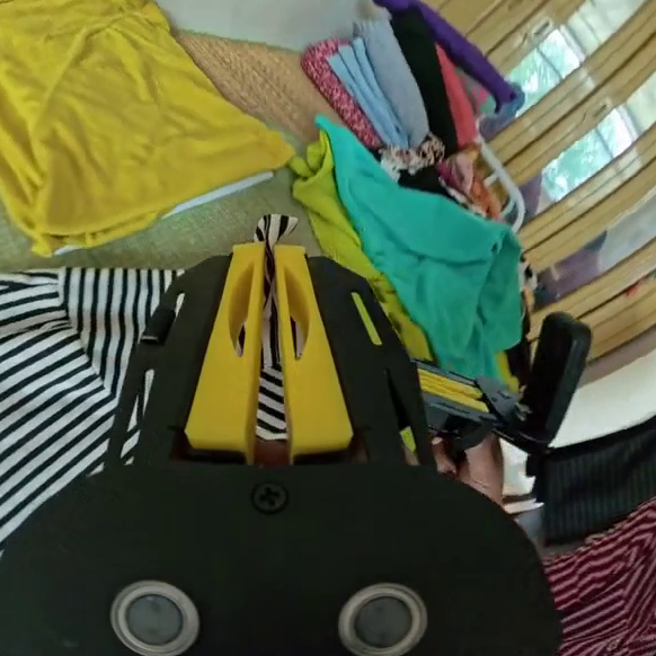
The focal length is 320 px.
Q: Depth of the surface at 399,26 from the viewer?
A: 725mm
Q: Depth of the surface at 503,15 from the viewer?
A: 912mm
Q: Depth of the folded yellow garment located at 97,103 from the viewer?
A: 231mm
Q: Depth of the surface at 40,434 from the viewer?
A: 172mm
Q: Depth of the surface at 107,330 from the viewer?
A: 232mm
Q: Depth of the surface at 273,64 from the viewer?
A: 727mm
